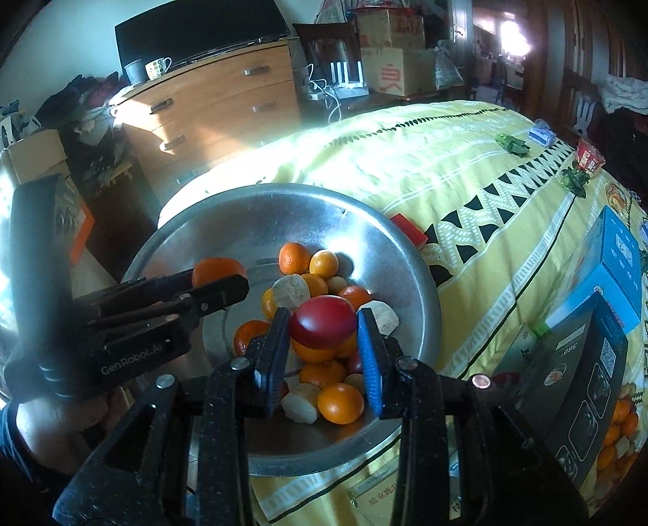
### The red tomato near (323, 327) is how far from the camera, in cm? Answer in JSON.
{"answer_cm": 10.7}

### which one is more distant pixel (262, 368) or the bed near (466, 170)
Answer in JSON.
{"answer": "bed near (466, 170)"}

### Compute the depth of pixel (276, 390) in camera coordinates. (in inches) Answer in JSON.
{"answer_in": 3.1}

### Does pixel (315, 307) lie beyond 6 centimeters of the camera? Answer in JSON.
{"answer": true}

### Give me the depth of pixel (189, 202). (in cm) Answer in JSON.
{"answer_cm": 43.1}

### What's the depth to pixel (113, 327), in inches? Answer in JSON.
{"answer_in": 3.5}

